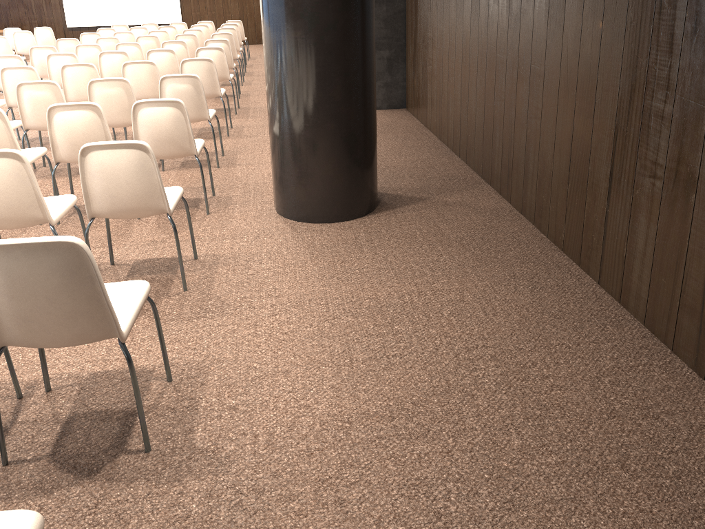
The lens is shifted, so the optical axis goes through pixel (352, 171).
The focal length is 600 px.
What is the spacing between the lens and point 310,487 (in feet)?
6.71

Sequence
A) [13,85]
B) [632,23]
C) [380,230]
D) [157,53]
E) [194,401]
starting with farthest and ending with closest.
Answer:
[157,53] → [13,85] → [380,230] → [632,23] → [194,401]

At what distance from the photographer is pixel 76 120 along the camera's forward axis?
4.14 metres

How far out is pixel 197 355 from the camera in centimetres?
279

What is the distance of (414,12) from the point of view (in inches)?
283

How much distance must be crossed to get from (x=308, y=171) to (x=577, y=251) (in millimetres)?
1813

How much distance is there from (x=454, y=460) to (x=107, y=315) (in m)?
1.32

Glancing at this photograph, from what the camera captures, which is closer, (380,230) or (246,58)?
(380,230)

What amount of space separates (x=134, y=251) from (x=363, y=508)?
2509mm

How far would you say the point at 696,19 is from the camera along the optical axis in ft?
7.97

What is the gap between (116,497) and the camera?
2.03m

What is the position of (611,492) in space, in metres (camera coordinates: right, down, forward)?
(0.85, 1.06, 1.99)

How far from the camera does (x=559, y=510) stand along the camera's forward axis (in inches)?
76.1

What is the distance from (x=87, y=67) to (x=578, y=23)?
16.5 feet

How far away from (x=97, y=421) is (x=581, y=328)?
7.20ft

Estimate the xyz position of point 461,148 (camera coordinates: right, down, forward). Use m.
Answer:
(1.03, -0.21, 5.67)

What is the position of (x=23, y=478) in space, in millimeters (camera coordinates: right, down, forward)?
(-1155, 1078, 2119)

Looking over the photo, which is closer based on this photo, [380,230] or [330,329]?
[330,329]

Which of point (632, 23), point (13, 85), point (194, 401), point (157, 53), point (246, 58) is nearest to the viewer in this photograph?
point (194, 401)

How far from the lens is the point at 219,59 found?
303 inches

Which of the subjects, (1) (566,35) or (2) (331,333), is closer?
(2) (331,333)

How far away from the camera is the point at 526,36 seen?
407 centimetres

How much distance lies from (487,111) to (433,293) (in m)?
2.10
